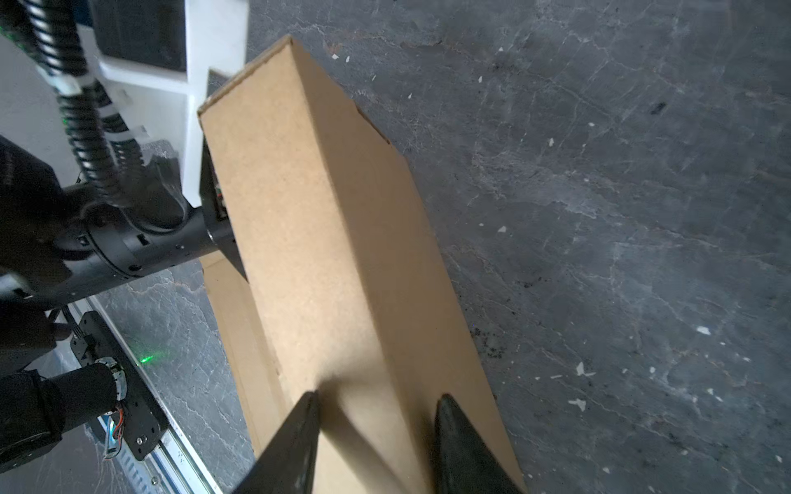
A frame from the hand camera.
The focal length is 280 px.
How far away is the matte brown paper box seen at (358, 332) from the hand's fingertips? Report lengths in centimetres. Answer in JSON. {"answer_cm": 2.9}
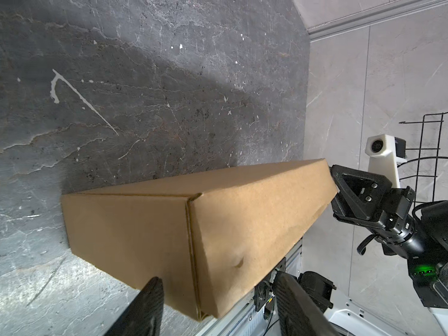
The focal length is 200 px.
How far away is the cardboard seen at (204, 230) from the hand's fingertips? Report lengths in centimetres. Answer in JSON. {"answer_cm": 3.0}
